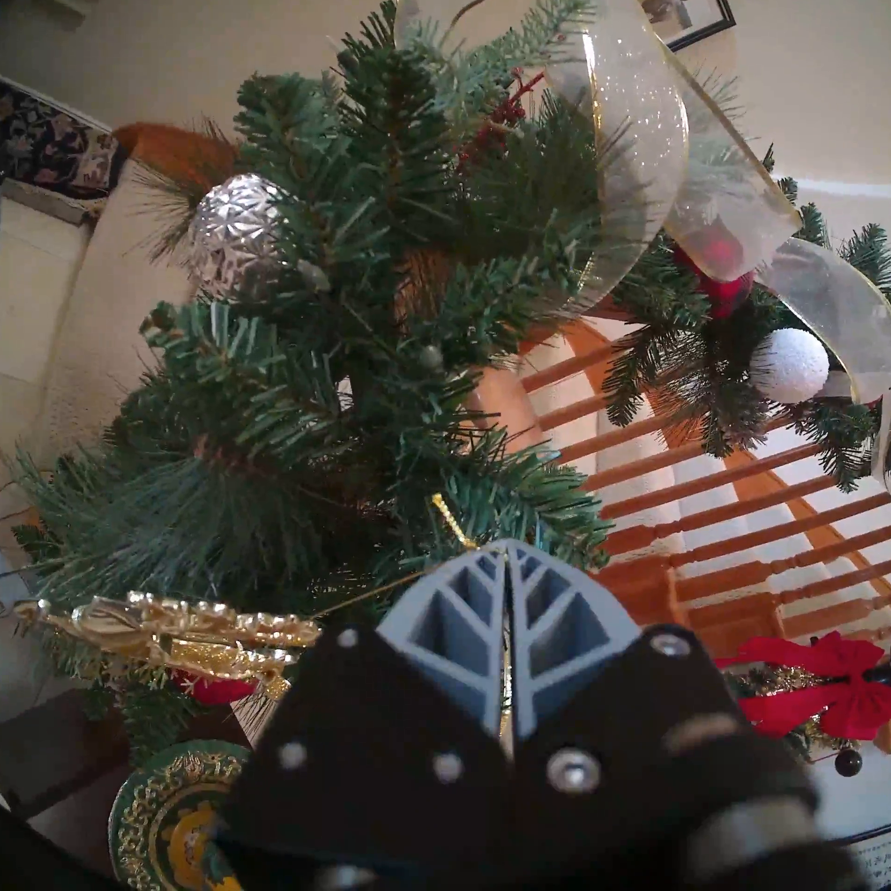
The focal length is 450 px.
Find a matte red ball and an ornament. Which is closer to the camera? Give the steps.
Matte red ball: at (207, 690), depth ≈ 24.6 cm
Ornament: at (790, 363), depth ≈ 37.8 cm
Depths: 24.6 < 37.8
Answer: matte red ball
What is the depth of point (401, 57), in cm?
15.4
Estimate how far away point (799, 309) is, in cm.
32.3
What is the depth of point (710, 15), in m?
1.109
